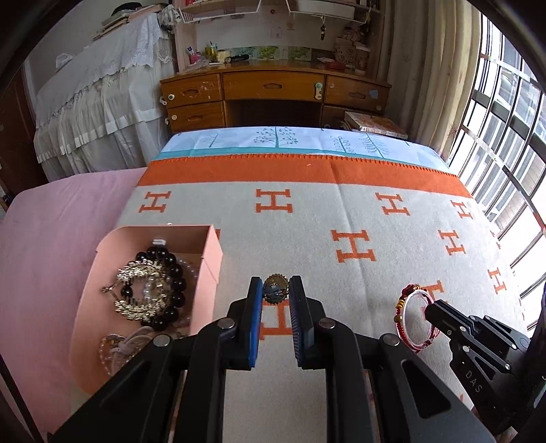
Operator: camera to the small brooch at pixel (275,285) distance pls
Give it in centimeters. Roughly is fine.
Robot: 13 cm.
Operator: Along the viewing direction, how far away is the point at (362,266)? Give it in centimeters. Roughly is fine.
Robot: 21 cm.
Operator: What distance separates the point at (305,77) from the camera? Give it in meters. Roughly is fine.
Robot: 0.78 m.
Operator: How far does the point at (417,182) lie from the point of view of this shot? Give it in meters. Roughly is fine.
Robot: 0.31 m.
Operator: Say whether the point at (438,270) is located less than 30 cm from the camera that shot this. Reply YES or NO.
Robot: YES.
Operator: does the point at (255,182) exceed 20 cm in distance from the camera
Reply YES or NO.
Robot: YES.
